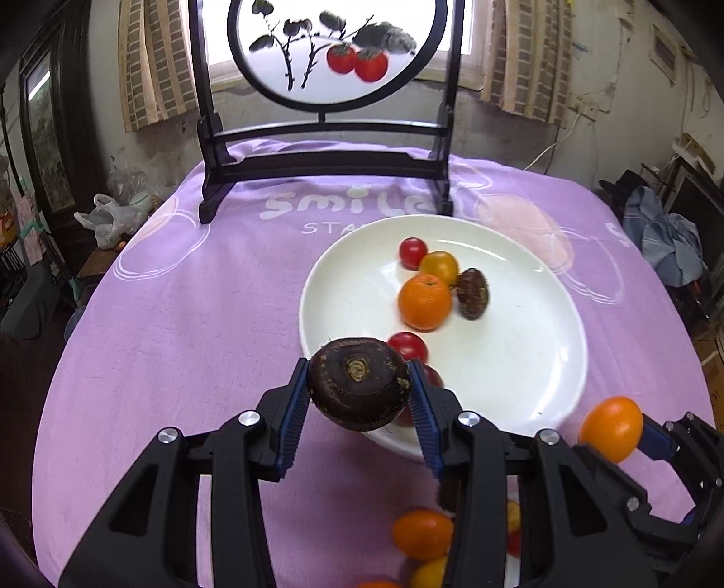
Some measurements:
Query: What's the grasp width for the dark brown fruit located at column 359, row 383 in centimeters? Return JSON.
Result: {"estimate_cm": 4.0}
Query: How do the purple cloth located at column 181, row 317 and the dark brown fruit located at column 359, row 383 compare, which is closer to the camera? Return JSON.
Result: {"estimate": "dark brown fruit"}
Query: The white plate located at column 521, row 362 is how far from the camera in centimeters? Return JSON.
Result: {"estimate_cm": 20.7}
